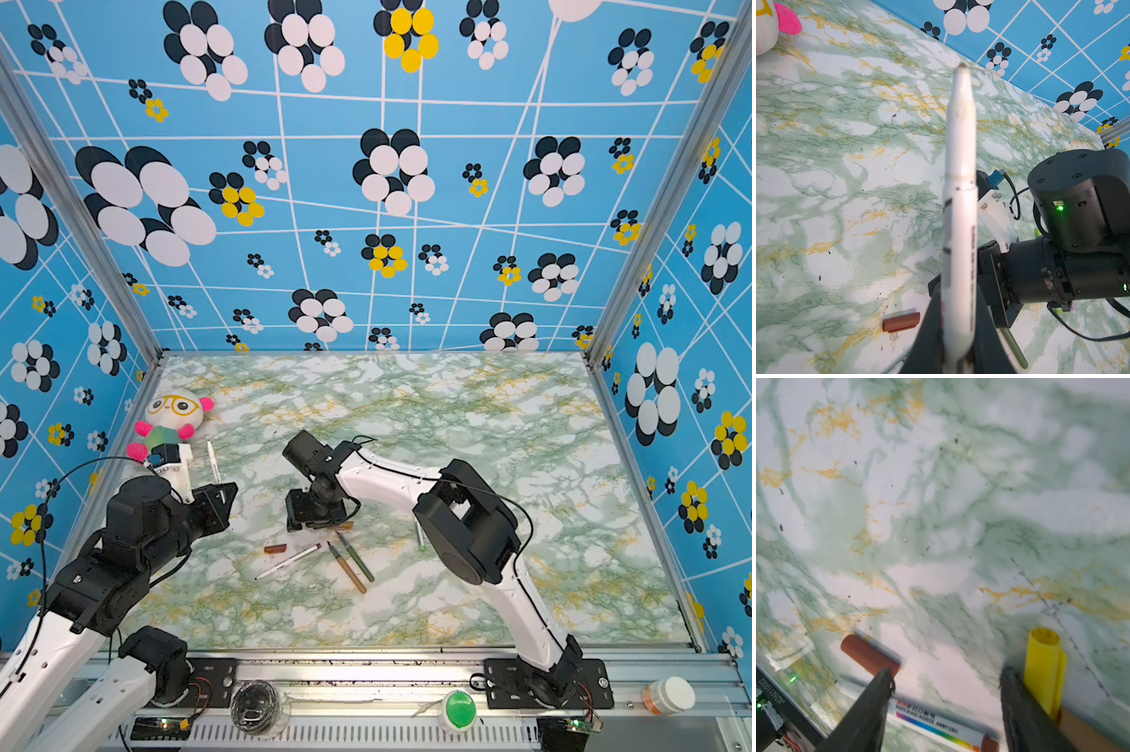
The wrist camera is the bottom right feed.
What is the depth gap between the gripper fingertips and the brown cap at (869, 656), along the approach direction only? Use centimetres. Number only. 2.9
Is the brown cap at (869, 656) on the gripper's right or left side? left
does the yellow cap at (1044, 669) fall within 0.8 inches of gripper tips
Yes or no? no
